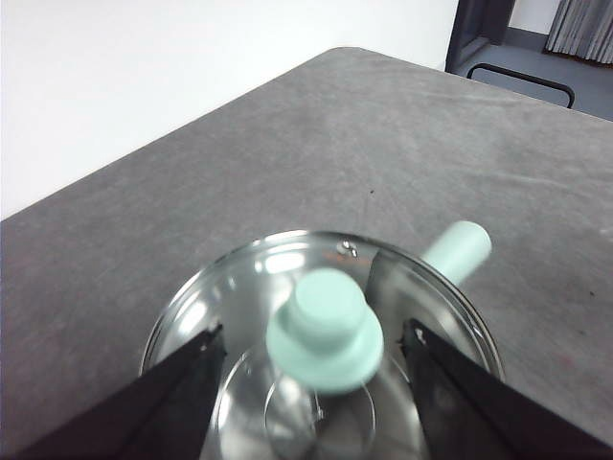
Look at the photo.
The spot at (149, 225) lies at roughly 465 mm from the camera.
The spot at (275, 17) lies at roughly 681 mm from the camera.
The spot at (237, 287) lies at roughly 245 mm from the camera.
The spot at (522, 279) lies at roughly 427 mm from the camera.
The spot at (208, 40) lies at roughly 594 mm from the camera.
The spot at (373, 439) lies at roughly 234 mm from the camera.
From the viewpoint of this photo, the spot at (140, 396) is 84 mm away.
